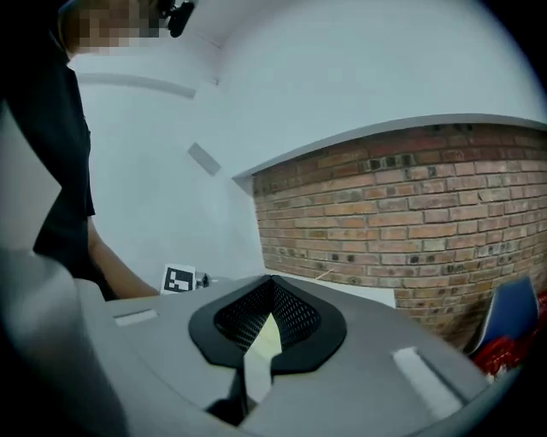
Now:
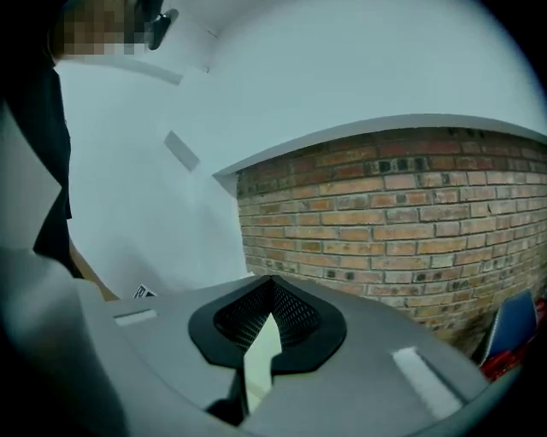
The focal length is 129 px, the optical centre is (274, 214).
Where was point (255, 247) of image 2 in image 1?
[270, 238]
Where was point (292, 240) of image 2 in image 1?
[301, 229]
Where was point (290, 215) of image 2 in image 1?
[298, 209]
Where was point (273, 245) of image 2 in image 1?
[285, 235]
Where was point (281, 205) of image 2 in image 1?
[291, 201]
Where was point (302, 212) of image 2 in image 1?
[309, 206]
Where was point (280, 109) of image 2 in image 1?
[286, 123]
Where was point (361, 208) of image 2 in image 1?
[357, 200]
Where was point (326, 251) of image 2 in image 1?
[329, 237]
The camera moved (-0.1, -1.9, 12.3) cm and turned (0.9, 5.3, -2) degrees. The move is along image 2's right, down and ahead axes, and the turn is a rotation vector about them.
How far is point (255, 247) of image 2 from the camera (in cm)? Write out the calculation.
Same point in image 1: (270, 238)
Lens distortion: small
Corrected for the turn = (270, 238) rotated by (-0.9, -5.3, 2) degrees = (257, 240)
Shift in y = 240 - 247 = -7 px, too small to triangulate
Depth: about 71.7 cm
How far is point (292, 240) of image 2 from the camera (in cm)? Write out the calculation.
Same point in image 1: (301, 229)
Lens distortion: small
Corrected for the turn = (301, 229) rotated by (-0.9, -5.3, 2) degrees = (288, 232)
Shift in y = 232 - 240 = -8 px, too small to triangulate
Depth: about 58.7 cm
